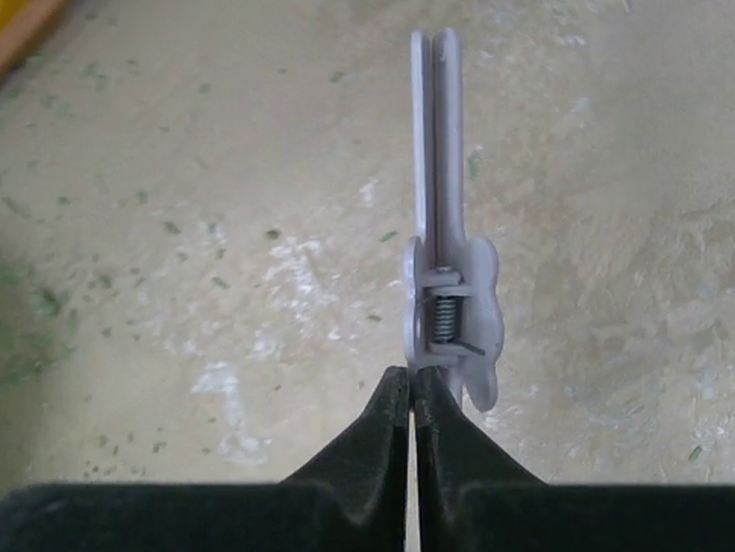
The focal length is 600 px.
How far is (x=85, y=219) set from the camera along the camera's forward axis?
352mm

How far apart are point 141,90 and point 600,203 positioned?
0.239m

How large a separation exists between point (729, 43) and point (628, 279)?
0.300 ft

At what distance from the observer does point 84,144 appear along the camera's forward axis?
13.64 inches

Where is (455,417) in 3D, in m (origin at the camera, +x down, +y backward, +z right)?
(0.026, -0.107, 0.016)

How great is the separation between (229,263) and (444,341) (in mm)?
181

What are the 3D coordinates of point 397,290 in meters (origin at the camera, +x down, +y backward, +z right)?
(0.007, -0.272, 0.014)

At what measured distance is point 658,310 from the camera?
224 millimetres

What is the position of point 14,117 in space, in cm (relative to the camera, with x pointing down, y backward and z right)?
(-9.1, -36.8, -20.5)

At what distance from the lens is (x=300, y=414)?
302 mm

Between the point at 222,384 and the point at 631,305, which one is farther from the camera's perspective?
the point at 222,384

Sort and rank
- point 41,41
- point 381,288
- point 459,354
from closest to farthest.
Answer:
1. point 459,354
2. point 381,288
3. point 41,41

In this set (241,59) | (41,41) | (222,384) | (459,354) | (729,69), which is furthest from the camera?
(41,41)

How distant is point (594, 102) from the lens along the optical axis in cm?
22.8

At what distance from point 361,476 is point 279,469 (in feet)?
0.808

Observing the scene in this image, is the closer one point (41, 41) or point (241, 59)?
point (241, 59)

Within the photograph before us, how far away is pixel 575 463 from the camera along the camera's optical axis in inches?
9.58

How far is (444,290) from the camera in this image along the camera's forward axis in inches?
5.99

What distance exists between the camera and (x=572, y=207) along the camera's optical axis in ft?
0.771

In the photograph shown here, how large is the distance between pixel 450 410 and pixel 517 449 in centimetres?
16.0

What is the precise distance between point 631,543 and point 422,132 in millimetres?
139

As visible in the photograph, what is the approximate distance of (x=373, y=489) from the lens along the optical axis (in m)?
0.076

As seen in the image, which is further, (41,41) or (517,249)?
(41,41)
